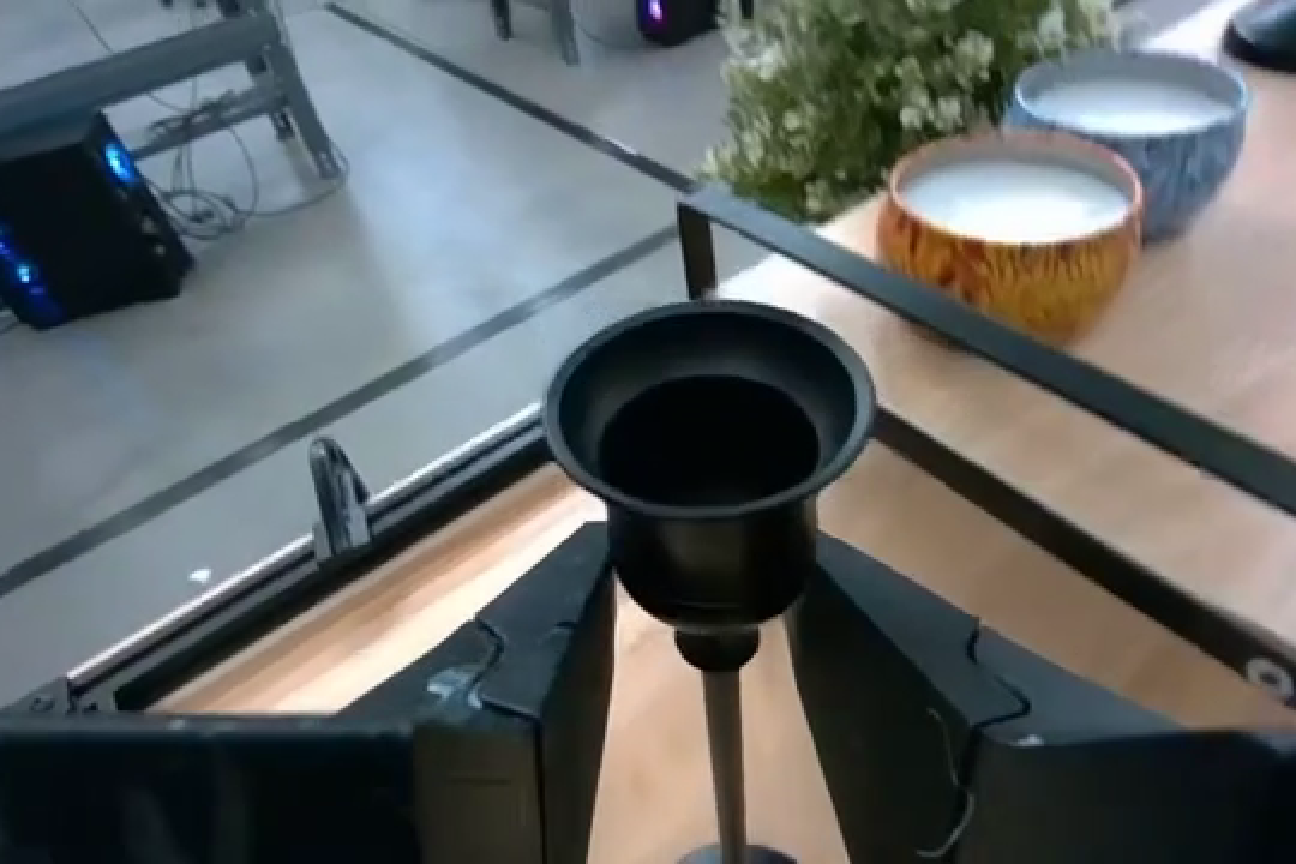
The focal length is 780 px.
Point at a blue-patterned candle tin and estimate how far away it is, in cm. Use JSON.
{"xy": [1182, 147], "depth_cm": 20.2}
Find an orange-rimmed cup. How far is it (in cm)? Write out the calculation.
Pixel: (1011, 214)
Endpoints: (902, 161), (1126, 270)
Size in the image = sqrt((1126 - 902)^2 + (270 - 161)^2) = 249 px
Actual size: about 6.2 cm
Depth = focal length * actual size / size in the image = 780 * 6.2 / 249 = 19.4 cm
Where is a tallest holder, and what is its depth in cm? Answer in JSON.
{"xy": [711, 397], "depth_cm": 9.7}
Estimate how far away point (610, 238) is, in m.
2.166
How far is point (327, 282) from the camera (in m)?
2.211
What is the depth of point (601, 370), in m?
0.092
